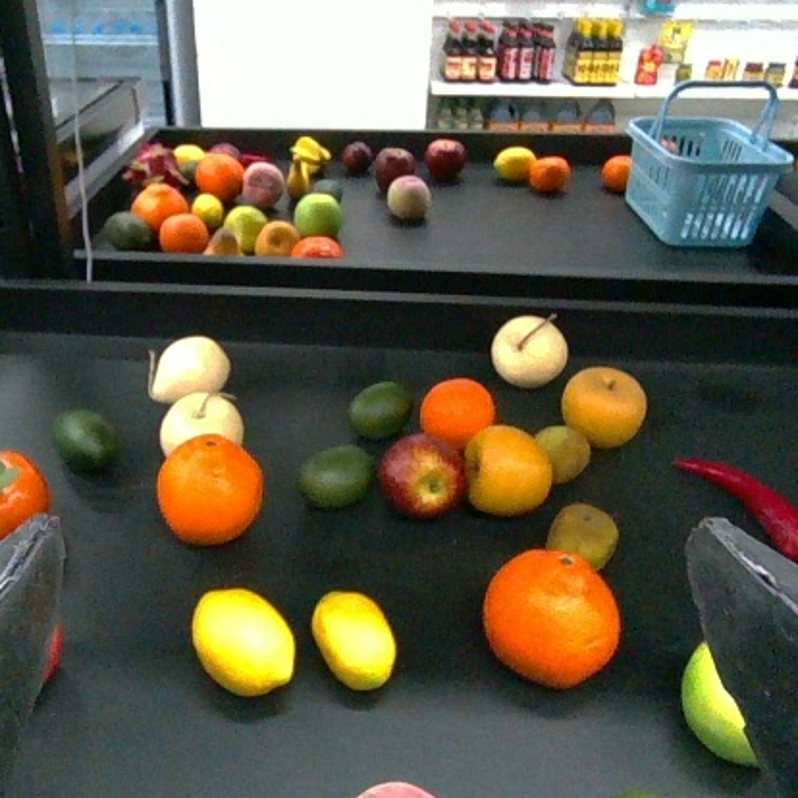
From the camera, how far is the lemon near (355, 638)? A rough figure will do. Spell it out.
Five hundred seventy-six millimetres.
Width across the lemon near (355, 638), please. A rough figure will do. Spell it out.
Fifty-eight millimetres.
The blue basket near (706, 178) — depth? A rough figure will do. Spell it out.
One thousand four hundred twenty-one millimetres.
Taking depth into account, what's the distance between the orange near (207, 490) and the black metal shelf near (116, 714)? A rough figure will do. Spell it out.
One hundred ninety-four millimetres.
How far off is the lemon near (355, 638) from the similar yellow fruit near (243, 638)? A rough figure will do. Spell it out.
Eighty-four millimetres.
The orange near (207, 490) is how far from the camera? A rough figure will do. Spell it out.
Six hundred eighty-one millimetres.
